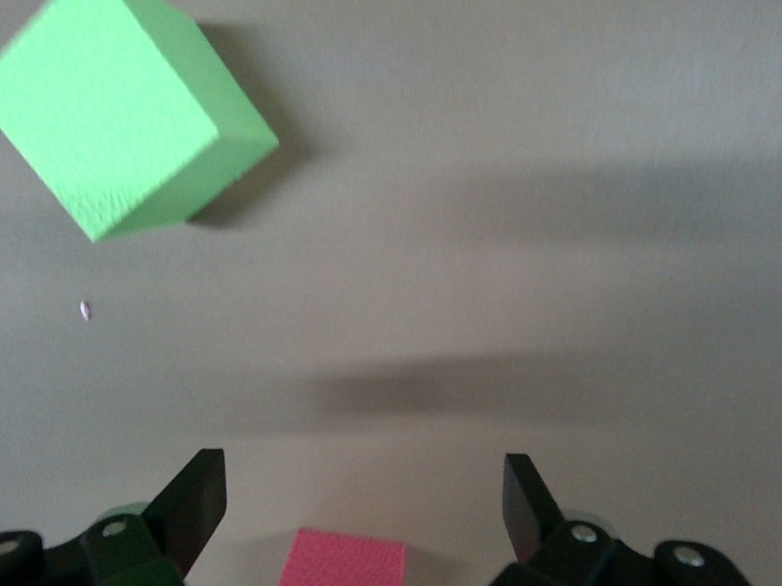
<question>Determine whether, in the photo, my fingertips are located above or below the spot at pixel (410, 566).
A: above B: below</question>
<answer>A: above</answer>
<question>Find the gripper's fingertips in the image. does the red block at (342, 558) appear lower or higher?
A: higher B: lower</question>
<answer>B: lower</answer>
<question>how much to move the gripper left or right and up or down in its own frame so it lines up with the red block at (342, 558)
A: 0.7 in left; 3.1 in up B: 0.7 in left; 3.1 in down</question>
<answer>B: 0.7 in left; 3.1 in down</answer>
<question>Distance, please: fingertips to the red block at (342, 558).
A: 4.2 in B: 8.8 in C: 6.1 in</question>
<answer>A: 4.2 in</answer>
